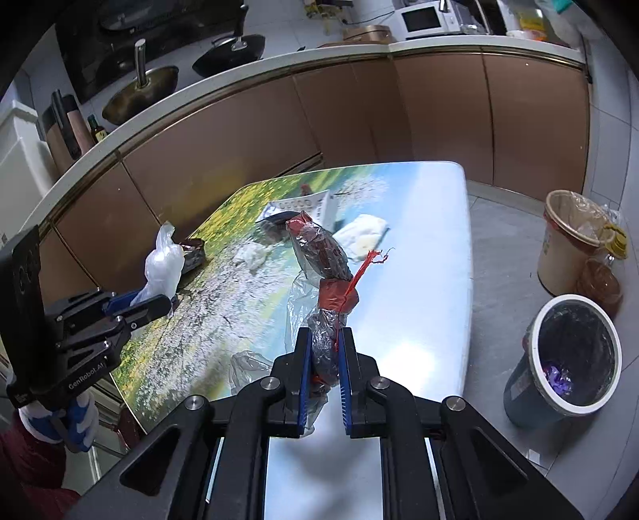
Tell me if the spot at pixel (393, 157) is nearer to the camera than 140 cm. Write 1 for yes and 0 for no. 1
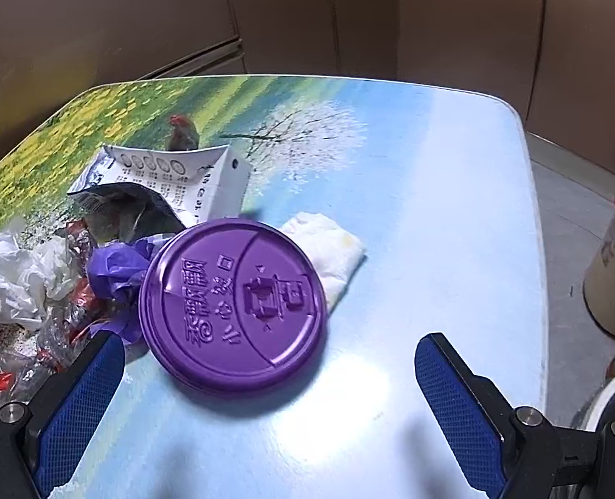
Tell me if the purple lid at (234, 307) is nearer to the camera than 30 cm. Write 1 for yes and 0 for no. 1
